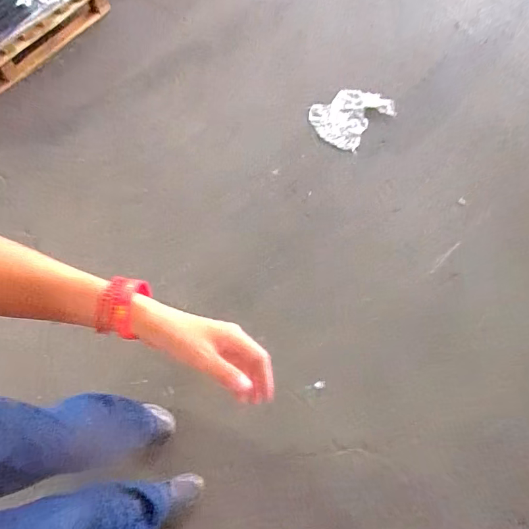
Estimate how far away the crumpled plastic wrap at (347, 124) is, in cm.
157.9
